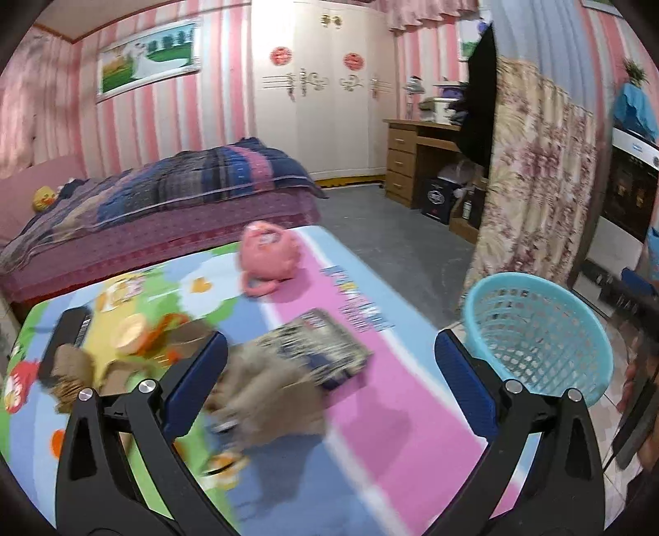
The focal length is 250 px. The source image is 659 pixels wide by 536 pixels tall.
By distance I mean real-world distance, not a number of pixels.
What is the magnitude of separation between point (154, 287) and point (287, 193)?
78.9cm

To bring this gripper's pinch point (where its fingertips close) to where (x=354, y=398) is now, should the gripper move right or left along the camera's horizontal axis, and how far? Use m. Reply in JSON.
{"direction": "right", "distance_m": 0.022}

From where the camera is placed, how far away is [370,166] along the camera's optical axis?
2.664 m

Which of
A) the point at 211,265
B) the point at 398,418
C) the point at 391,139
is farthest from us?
the point at 391,139

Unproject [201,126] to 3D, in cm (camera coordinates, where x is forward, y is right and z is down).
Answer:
(227.6, -141.8, -151.0)

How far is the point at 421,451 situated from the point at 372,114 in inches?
112.07

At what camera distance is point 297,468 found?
5.83 inches

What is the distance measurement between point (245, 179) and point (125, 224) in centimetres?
56.8

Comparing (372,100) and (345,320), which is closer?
(345,320)

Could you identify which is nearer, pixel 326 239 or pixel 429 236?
pixel 326 239

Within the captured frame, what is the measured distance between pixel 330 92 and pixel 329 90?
0.027 m

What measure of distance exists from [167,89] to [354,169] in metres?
2.336

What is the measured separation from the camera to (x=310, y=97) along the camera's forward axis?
6.784ft

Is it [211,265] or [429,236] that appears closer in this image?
[211,265]

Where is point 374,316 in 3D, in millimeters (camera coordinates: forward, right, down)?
(289, 52, 63)

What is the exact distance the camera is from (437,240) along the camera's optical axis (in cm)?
154.1

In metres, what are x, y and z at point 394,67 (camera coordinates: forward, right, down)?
(2.169, 0.733, -2.192)

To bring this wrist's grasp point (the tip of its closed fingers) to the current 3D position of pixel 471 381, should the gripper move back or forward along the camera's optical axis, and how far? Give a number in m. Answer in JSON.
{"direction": "back", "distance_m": 0.059}

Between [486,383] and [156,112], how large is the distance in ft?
10.485

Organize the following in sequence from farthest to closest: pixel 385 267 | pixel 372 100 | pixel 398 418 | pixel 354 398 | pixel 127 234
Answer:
pixel 372 100, pixel 385 267, pixel 127 234, pixel 354 398, pixel 398 418

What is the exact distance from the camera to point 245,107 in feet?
7.785

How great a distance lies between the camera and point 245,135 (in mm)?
2535

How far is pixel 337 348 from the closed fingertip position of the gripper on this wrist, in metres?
0.118

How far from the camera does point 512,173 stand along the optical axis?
561mm

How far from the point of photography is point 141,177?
1.152 meters

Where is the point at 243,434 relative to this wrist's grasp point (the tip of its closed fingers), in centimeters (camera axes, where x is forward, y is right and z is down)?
(0.2, -5.6, 7.8)

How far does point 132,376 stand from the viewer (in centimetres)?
20.1
